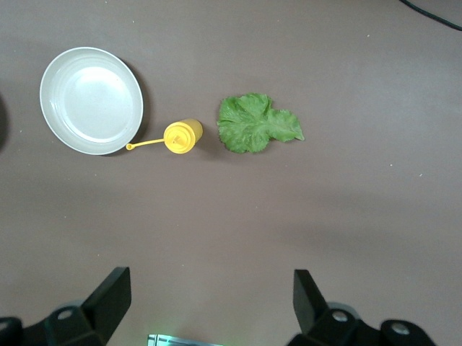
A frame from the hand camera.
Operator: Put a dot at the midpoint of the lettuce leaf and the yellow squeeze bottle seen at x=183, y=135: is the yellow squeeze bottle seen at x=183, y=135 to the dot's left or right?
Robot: Left.
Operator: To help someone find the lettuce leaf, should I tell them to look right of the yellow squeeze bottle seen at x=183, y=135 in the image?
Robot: Yes.
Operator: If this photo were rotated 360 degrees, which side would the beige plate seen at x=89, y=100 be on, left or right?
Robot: Left.
